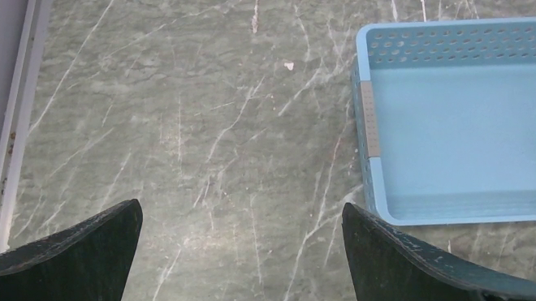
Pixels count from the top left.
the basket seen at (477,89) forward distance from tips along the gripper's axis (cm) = 27
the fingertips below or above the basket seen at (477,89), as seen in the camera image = below
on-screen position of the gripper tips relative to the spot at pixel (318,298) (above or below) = above
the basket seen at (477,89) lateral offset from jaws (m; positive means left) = -0.28
